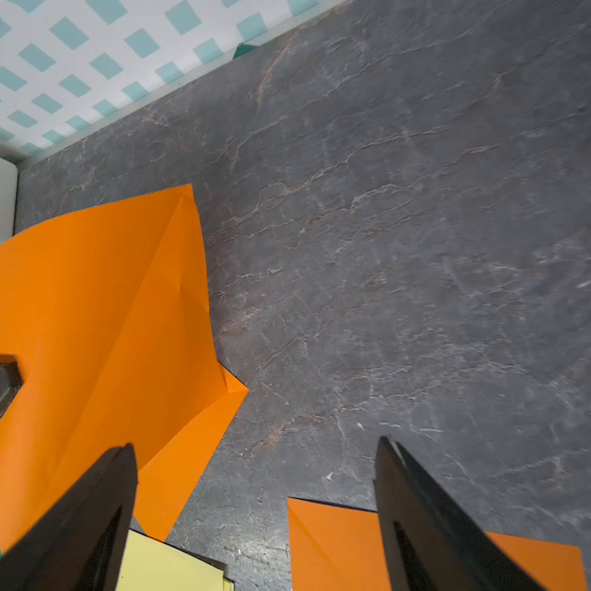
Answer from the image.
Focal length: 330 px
Operator: Relative to the hand, does the orange sheet located at (x=86, y=296) fall on the left or right?
Robot: left
Operator: How far ahead, along the approach direction, is the orange sheet located at (x=86, y=296) from the gripper fingers? Round it. Spell it out.
Robot: twelve centimetres
